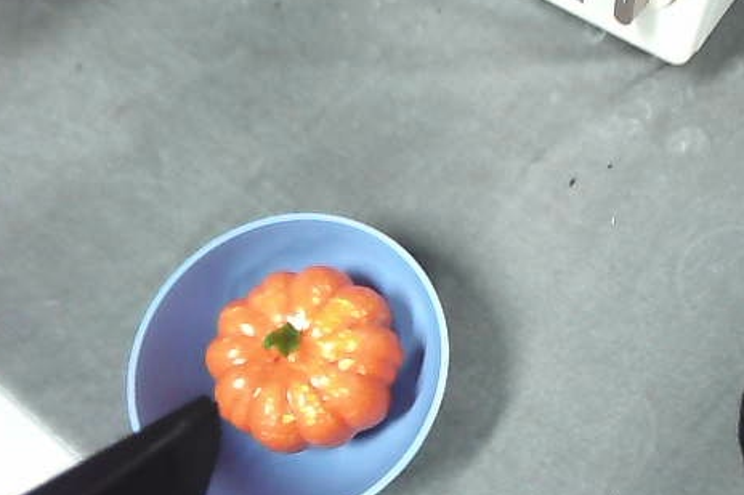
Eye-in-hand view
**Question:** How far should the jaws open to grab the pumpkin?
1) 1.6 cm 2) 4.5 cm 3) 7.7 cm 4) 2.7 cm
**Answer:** 3

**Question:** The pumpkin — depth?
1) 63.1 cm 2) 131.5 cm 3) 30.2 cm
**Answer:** 3

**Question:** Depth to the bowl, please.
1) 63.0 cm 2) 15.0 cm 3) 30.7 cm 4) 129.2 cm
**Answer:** 3

